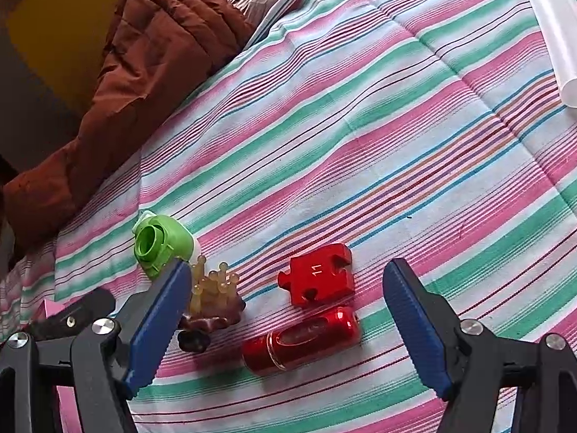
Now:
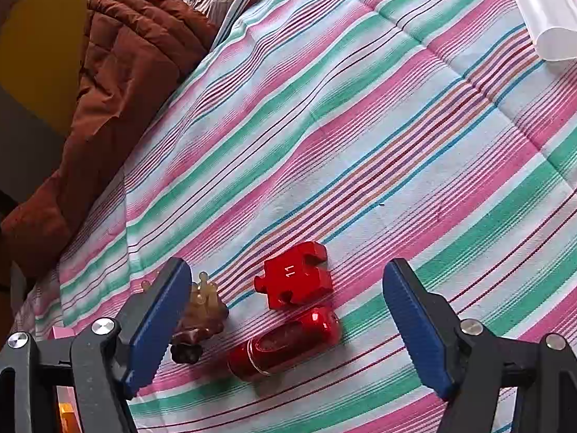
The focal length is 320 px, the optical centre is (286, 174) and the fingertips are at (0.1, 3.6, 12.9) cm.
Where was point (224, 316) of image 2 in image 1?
[240, 307]
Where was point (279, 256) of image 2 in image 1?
[305, 255]
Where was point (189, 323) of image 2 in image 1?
[207, 311]
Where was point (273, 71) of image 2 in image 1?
[311, 78]
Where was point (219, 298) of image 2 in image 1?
[236, 290]
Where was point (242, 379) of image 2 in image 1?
[254, 371]
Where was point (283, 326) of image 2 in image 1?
[305, 322]
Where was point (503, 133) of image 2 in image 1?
[524, 166]
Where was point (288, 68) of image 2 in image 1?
[326, 77]
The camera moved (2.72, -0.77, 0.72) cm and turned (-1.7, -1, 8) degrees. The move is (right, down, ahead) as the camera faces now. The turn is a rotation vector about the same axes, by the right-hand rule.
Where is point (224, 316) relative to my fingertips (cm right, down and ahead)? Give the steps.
Match in image 1: (240, 307)
Lens distortion: too large to triangulate
Depth ≈ 19.3 cm
Right of the camera ≈ -4.1 cm
Down from the camera ≈ 9.3 cm
From the fingertips = (right, down, depth) − fingertips = (-4.1, 9.3, 19.3) − (0.1, 3.6, 12.9) = (-4.2, 5.7, 6.4) cm
Is that point where the fingertips would close? no
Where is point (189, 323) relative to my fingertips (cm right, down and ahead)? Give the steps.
Match in image 1: (207, 311)
Lens distortion: too large to triangulate
Depth ≈ 17.4 cm
Right of the camera ≈ -5.9 cm
Down from the camera ≈ 9.1 cm
From the fingertips = (right, down, depth) − fingertips = (-5.9, 9.1, 17.4) − (0.1, 3.6, 12.9) = (-6.0, 5.5, 4.5) cm
Is that point where the fingertips would close? no
